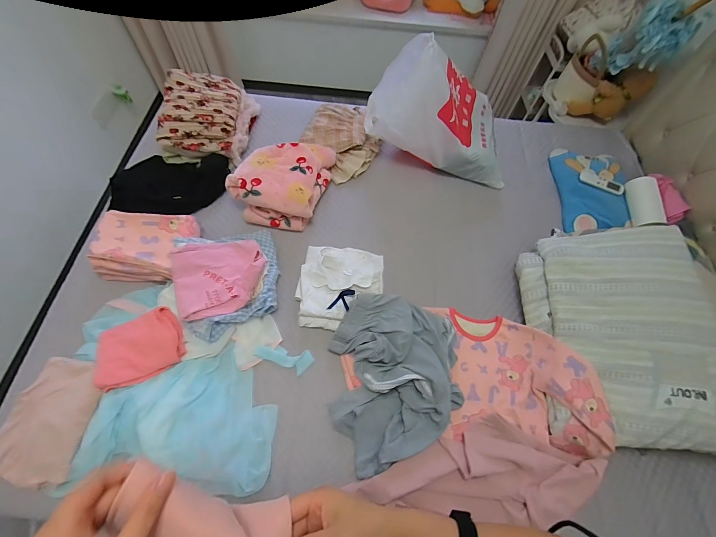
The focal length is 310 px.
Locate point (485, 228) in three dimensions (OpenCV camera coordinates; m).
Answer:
(0.462, -0.144, 1.138)

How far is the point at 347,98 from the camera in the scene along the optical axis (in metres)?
2.150

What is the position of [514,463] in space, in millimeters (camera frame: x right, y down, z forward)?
(369, 459, 736)

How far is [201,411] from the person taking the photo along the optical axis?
2.500 ft

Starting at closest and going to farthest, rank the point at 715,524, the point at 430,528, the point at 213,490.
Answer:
1. the point at 430,528
2. the point at 213,490
3. the point at 715,524

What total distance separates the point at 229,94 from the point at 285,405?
102.2 cm

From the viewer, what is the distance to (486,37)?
1705 millimetres

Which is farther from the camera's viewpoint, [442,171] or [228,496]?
[442,171]

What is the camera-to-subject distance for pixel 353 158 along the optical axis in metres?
1.129

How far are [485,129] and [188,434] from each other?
126.4 cm

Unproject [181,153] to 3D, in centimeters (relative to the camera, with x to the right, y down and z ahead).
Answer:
(-60.3, -39.1, 106.5)

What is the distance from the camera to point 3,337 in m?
1.205

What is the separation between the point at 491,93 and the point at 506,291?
1376 millimetres

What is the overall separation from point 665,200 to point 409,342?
104.8 cm

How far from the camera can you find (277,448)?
0.749 meters

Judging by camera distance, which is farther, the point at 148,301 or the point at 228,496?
the point at 148,301

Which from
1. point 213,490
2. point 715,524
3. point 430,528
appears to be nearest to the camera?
point 430,528

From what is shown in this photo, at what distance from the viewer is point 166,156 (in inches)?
43.01

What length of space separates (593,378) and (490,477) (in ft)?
1.152

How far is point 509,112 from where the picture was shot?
74.44 inches

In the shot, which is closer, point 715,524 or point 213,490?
point 213,490

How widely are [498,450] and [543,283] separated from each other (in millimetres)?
461

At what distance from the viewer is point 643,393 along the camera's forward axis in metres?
0.750
